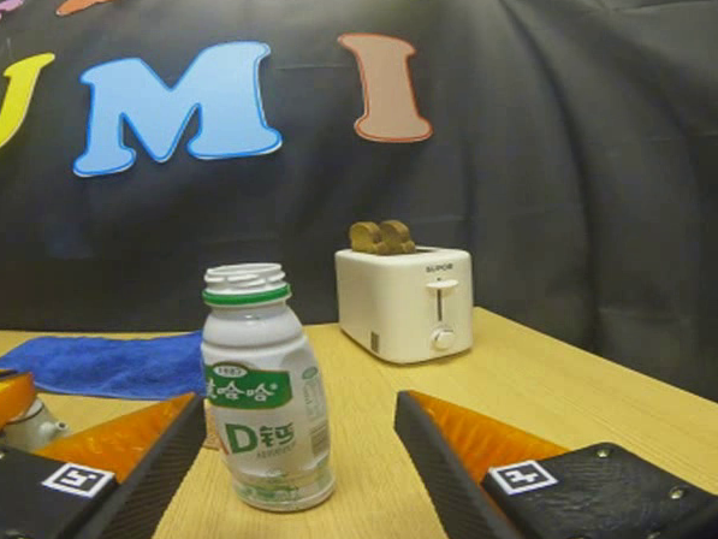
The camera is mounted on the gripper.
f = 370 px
The spot at pixel (x=47, y=219) or the spot at pixel (x=259, y=326), which one's closer?
=> spot at pixel (x=259, y=326)
Which of the spot at pixel (x=340, y=492) or the spot at pixel (x=276, y=534) is the shorter distance from the camera?
=> spot at pixel (x=276, y=534)
Estimate the distance between the camera and the spot at pixel (x=122, y=283). Report lengths in metres.
=> 0.553
Are the camera and the spot at pixel (x=153, y=202) separated by more than 1 m? Write 1 for yes and 0 for no.
=> 0
